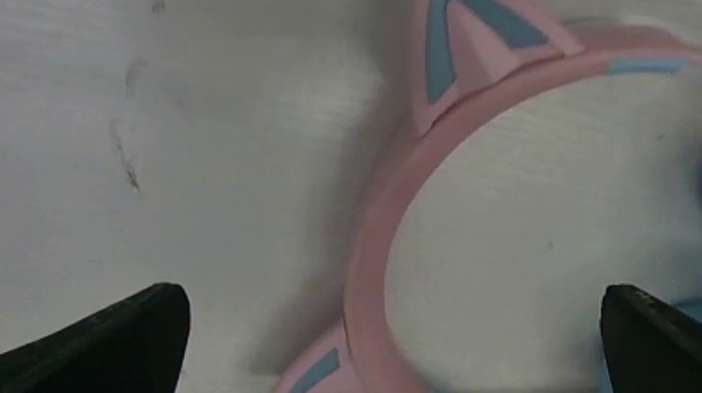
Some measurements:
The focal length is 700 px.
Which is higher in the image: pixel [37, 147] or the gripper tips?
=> Pixel [37, 147]
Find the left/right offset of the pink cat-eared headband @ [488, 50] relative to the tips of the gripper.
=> 25 millimetres right
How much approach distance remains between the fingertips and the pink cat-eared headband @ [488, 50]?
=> Approximately 79 millimetres
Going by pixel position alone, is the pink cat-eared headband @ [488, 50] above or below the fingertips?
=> Above
